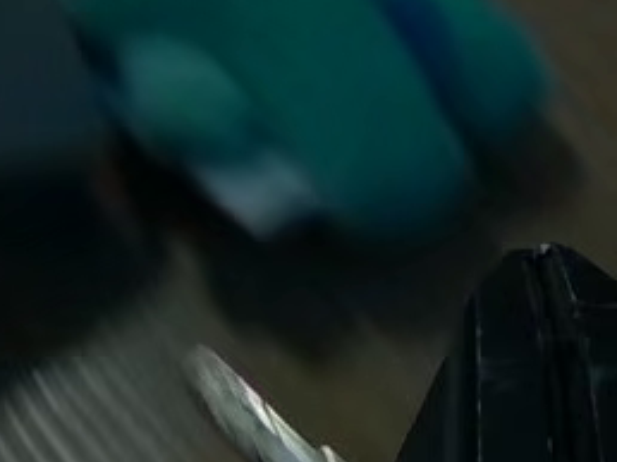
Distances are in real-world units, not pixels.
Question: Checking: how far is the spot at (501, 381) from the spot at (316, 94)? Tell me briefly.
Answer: Around 9.6 centimeters.

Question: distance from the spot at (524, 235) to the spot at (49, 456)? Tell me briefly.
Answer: Best guess: 9.3 centimeters.

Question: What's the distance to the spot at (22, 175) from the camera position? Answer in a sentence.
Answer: Its depth is about 16.9 centimeters.

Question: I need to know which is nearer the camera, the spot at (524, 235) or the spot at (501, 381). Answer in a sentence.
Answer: That would be the spot at (501, 381).

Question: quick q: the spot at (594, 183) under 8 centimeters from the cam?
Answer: no

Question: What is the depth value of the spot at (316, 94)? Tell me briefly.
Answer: Somewhere near 16.6 centimeters.

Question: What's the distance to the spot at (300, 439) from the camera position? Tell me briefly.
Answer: Maybe 15.9 centimeters.

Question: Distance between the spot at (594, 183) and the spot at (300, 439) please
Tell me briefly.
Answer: Just about 8.1 centimeters.

